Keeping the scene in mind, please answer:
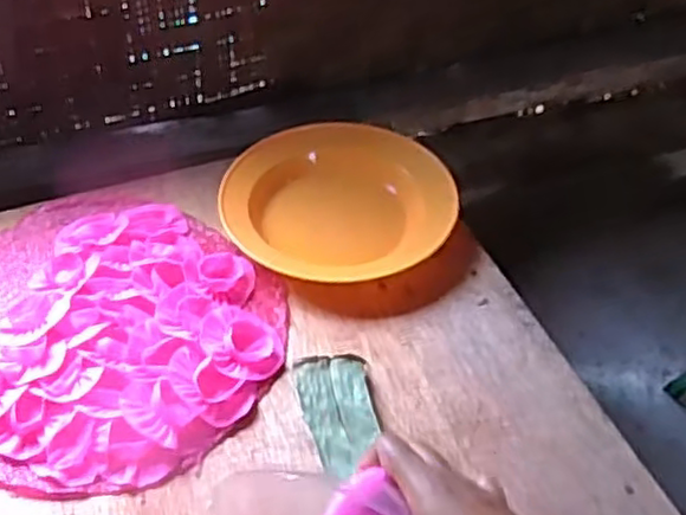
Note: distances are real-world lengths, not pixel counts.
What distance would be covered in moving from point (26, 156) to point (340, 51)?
41.6 centimetres

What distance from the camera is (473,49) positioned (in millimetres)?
1117

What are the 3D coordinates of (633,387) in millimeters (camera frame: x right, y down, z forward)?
(268, 129, 833)

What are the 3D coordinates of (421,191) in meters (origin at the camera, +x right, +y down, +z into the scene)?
(0.068, -0.063, 0.793)

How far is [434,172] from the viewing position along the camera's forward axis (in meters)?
0.800

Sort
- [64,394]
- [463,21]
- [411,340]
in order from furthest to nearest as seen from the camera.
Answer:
[463,21]
[411,340]
[64,394]

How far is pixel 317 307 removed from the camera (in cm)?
72.7

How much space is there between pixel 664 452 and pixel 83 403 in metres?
0.554

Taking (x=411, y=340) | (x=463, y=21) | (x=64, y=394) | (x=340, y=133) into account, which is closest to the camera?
(x=64, y=394)

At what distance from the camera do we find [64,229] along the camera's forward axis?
29.97 inches

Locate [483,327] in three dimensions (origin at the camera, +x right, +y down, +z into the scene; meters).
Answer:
(0.113, 0.062, 0.713)

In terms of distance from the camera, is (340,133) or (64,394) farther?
(340,133)

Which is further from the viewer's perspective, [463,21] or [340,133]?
[463,21]

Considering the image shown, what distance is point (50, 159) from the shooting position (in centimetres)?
94.3

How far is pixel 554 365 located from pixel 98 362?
37.5cm

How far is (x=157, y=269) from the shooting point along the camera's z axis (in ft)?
2.335

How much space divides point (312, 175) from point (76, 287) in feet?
0.868

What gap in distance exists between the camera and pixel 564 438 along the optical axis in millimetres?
630

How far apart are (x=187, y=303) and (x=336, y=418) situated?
0.558ft

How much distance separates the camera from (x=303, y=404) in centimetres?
63.7

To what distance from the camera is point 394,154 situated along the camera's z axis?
31.87 inches

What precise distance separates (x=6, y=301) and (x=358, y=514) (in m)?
0.436
